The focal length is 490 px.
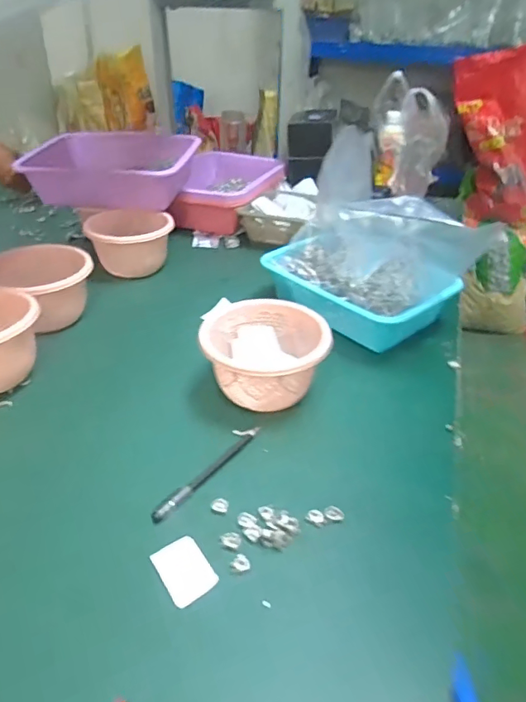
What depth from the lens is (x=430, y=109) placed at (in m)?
1.00

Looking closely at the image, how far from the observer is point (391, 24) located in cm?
179.1

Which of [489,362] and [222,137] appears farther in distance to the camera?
[489,362]

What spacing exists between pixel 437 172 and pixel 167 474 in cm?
199.7

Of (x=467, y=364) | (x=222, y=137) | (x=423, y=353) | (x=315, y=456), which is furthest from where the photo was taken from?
(x=467, y=364)

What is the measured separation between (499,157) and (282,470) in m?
1.67

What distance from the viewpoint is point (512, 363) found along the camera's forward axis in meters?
1.75

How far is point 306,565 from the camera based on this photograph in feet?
1.43

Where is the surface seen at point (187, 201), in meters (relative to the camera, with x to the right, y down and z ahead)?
(-0.148, -0.291, 0.956)

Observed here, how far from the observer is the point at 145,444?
0.53 meters

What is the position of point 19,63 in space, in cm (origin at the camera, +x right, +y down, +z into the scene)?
(-104.0, -122.7, 209.3)

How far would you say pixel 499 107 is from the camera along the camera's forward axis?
176.9cm

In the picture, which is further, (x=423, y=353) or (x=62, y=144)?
(x=62, y=144)

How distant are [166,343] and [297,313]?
20.0 cm

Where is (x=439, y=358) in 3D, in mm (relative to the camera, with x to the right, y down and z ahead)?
(241, 10, 669)

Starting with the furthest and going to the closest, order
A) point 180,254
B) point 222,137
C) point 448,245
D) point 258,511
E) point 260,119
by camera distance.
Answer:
1. point 260,119
2. point 222,137
3. point 180,254
4. point 448,245
5. point 258,511

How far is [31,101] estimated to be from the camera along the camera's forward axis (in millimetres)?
2222

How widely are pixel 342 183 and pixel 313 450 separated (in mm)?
395

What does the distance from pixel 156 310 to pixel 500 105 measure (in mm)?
1639

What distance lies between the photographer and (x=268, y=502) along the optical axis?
476 mm

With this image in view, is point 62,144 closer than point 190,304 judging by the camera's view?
No

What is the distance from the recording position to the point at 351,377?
0.63 m

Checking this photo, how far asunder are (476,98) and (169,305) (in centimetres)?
151.8
